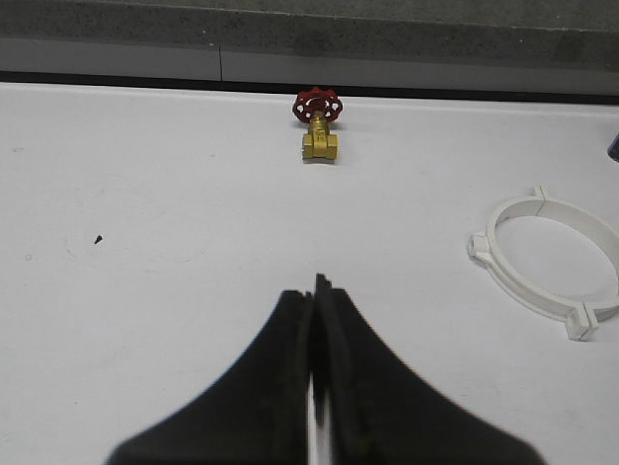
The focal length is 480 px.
1. Tell me the distance between the camera and the spot at (x=558, y=303). Answer in a sentence.
It's roughly 36.9 cm from the lens.
2. Tell me the distance between the camera and the spot at (x=247, y=275). Answer in a sentence.
It's roughly 38.8 cm from the lens.
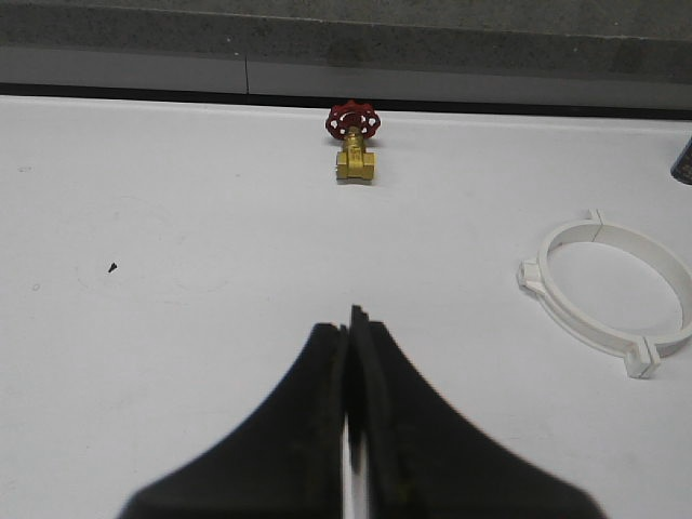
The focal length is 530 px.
3. Tell me the distance between the camera and the spot at (x=53, y=367). Answer in a sentence.
It's roughly 34.0 cm from the lens.
4. Tell me the distance between the camera and the spot at (x=594, y=164). Answer in a sentence.
It's roughly 53.4 cm from the lens.
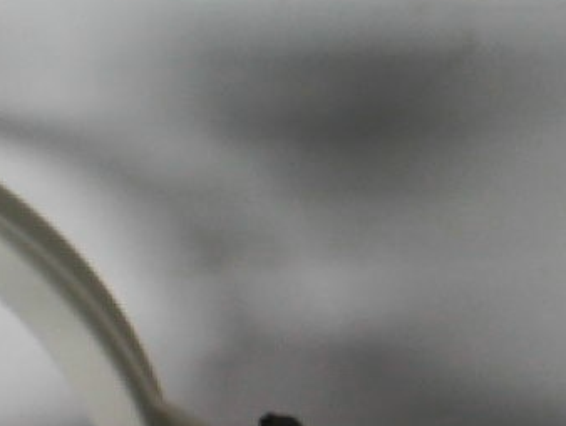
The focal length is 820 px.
5. Tell me the distance between the camera and the spot at (x=494, y=232). Answer in a sentence.
It's roughly 16.4 cm from the lens.
6. Tell me the distance between the camera and the spot at (x=280, y=54). Answer in a sentence.
It's roughly 15.7 cm from the lens.
